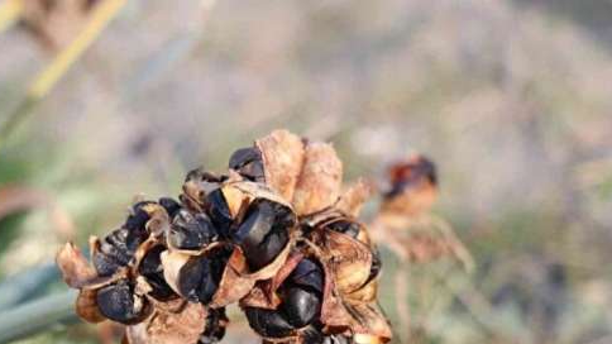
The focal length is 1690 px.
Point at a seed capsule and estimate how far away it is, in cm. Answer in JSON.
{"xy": [175, 338], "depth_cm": 39.2}
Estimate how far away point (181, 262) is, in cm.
37.7
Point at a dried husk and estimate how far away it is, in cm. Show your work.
Position in the image: (353, 316)
Edges: (324, 296), (388, 340)
Span in the image = √((388 - 324)² + (340 - 296)²) = 78 px
Actual span ≈ 1.8 cm
Distance from the camera = focal length × actual span / span in the image = 1690 × 1.8 / 78 = 39.0 cm
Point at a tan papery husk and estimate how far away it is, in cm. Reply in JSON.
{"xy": [167, 331], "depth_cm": 39.3}
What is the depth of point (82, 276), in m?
0.406
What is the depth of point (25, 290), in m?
0.562
